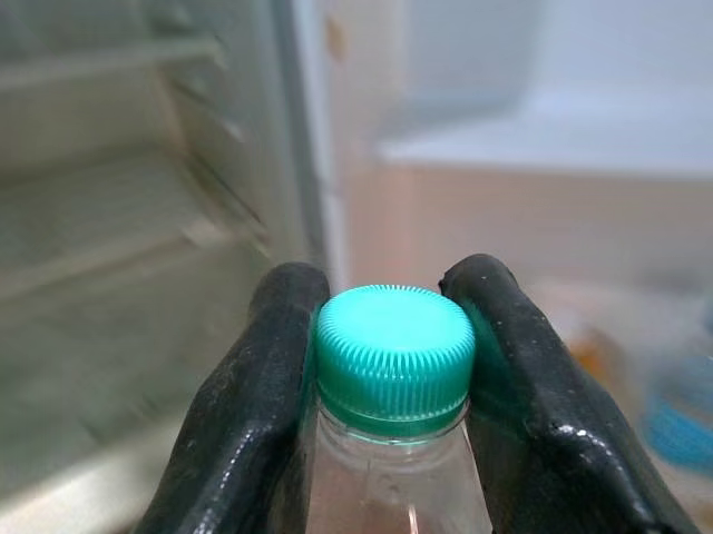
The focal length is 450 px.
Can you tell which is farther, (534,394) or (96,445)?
(96,445)

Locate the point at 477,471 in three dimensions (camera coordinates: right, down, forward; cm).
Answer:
(2.2, 3.9, 8.3)

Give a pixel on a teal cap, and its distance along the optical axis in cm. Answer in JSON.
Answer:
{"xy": [392, 356], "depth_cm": 7.1}

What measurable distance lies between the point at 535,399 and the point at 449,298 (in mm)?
34

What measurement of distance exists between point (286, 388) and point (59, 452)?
0.508 metres

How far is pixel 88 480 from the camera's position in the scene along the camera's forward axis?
1.508 ft

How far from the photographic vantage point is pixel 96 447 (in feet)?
1.526

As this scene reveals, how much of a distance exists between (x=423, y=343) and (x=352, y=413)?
1.6 cm

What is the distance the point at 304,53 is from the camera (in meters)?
0.249

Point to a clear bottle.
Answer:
(392, 490)

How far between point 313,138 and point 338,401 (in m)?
0.222

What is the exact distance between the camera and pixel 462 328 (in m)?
0.078

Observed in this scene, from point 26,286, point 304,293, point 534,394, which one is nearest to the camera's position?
point 534,394

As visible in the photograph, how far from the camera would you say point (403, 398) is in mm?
71

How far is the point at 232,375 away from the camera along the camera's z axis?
0.063 metres

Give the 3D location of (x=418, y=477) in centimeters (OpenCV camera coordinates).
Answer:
(1.1, 3.9, 8.0)

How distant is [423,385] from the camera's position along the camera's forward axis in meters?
0.070

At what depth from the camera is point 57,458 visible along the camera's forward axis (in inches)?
17.61

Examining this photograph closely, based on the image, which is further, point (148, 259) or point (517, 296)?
point (148, 259)
